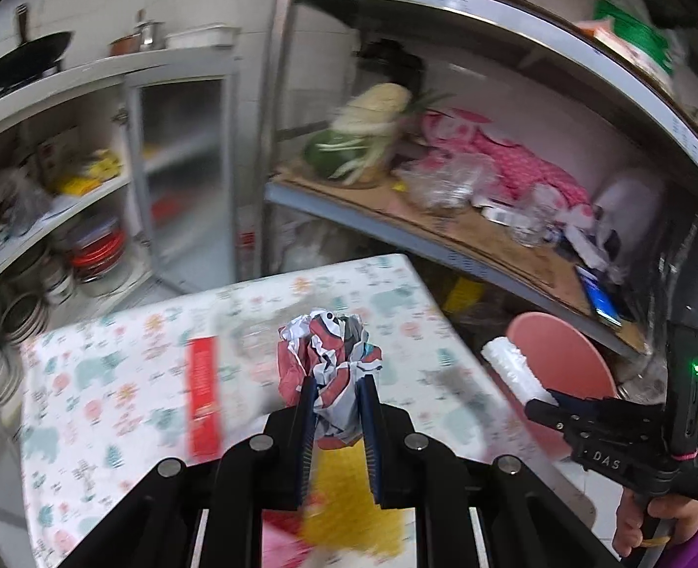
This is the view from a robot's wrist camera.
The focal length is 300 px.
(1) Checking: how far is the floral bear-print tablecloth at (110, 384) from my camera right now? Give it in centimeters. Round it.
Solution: 21 cm
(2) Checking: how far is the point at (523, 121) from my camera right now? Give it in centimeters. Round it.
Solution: 59 cm
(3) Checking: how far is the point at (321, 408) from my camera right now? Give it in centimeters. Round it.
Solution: 11 cm
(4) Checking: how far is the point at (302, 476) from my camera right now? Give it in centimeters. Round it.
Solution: 7 cm
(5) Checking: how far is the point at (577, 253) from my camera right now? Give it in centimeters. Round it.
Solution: 55 cm
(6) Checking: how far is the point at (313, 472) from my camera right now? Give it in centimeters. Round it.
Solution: 16 cm
